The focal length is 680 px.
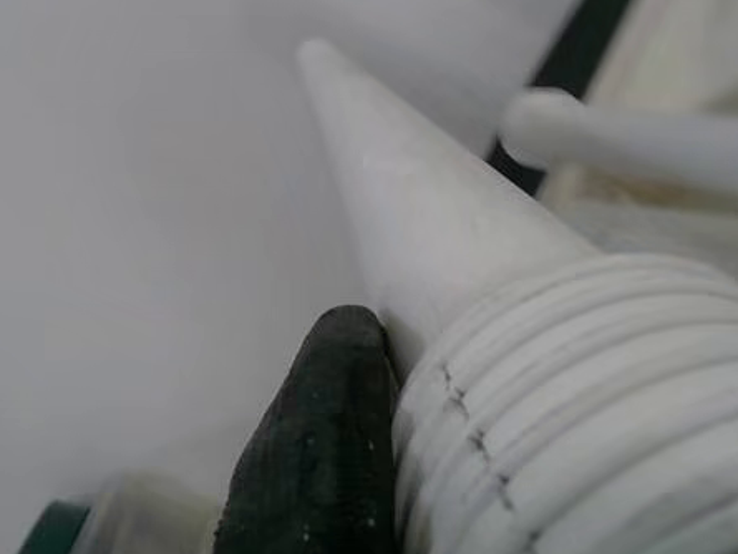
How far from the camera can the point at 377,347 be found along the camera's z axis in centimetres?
8.7

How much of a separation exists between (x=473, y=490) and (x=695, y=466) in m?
0.024

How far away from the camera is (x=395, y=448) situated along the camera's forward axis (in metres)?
0.074

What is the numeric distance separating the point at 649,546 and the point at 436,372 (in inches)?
1.04

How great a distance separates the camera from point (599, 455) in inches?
2.87

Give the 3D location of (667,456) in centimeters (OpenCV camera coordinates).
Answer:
(3.1, 1.8, 6.9)

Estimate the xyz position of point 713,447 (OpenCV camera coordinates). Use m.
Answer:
(0.035, 0.017, 0.069)

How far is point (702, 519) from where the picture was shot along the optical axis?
2.49 inches

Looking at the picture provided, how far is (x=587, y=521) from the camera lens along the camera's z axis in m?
0.070

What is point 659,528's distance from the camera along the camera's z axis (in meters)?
0.065

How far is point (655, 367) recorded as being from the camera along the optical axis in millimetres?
80

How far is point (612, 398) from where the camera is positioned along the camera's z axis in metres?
0.077

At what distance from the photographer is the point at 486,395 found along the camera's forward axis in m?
0.077

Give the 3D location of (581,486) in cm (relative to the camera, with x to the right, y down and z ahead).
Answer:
(2.3, 2.2, 7.2)

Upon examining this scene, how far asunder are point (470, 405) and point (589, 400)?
1.4 cm

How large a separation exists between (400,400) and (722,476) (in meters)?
0.033
